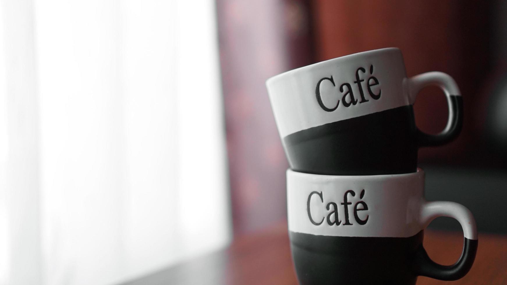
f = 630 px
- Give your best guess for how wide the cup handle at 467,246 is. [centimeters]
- about 3.3 centimeters
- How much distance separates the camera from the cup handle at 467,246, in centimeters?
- about 36.6 centimeters
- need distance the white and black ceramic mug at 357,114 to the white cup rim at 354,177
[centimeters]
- about 3.7 centimeters
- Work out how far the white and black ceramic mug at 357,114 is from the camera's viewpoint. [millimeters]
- about 369 millimeters
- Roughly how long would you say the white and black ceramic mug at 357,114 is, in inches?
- about 4.3 inches
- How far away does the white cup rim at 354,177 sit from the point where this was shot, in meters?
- about 0.369 meters
